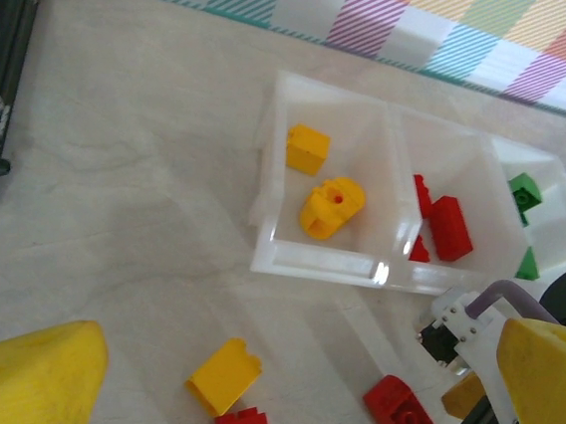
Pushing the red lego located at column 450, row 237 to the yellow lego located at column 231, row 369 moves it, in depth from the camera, closer
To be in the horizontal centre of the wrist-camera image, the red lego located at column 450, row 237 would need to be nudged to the left.
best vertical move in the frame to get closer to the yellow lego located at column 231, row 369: down
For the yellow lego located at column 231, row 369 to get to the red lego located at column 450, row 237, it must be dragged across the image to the right.
